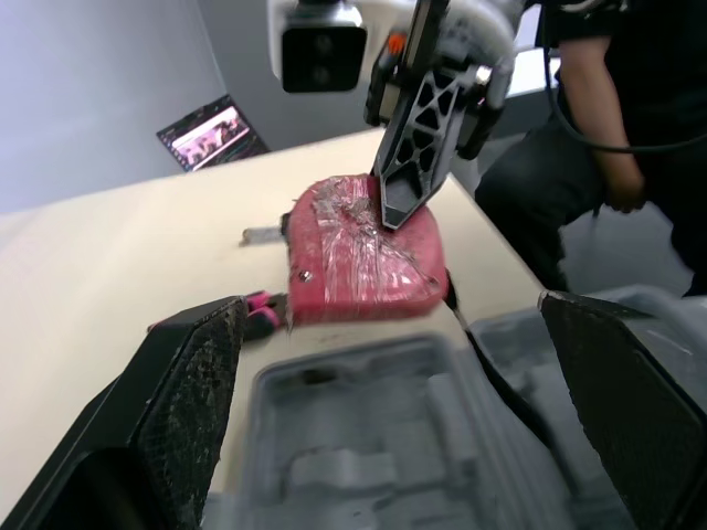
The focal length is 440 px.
depth of the seated person near column 620, row 98
Measure in metres. No need to be exact.
=> Roughly 0.78 m
What depth does the camera see pixel column 341, row 500 at, in metres? No need to be exact.
=> Roughly 0.19 m
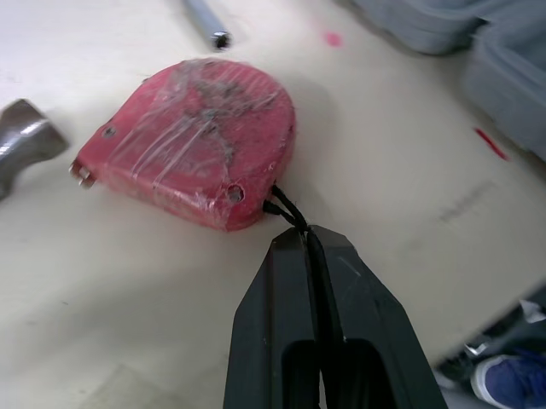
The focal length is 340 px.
depth of pixel column 92, row 222
Measure in metres. No need to be exact.
=> Roughly 0.10 m
What depth does the camera see the tape measure near column 192, row 141 at, in metres? No need to be exact.
=> Roughly 0.10 m
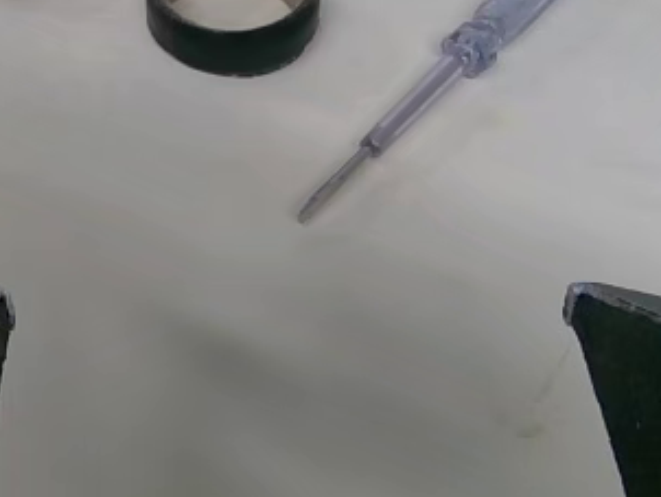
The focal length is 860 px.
depth of pixel column 329, row 331
Measure in metres. No need to be exact.
=> Roughly 0.16 m
What depth does the camera see pixel column 355, row 375 at, in metres? No need to be exact.
=> Roughly 0.16 m
